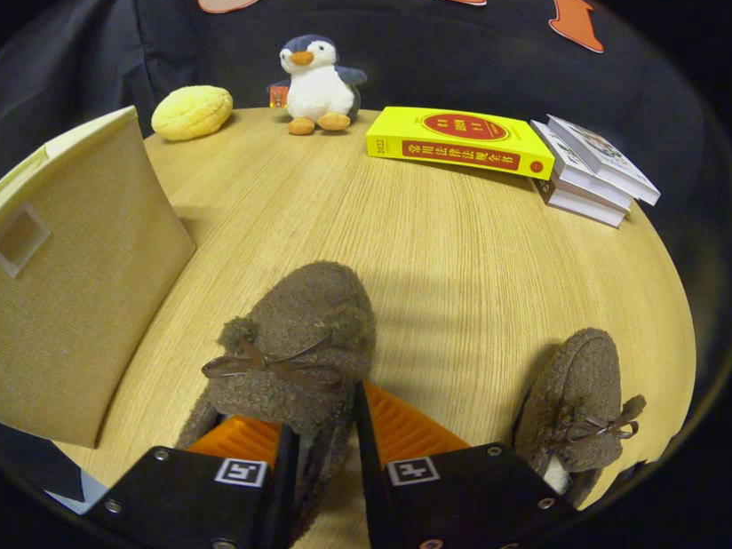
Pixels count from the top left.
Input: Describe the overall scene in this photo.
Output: A gripper with orange pads reaches over a light wooden table with a rounded edge, where fuzzy brown shoes lie in the foreground. Toward the back are a plush penguin, a rounded yellow object, a thick yellow book and some white books, with a beige box-like item on the left. Dark fabric hangs behind the table.
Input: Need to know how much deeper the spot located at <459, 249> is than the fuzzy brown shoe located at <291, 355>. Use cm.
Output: 16.4 centimetres
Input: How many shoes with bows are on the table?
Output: Two shoes
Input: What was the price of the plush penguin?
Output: Can't tell from the photo
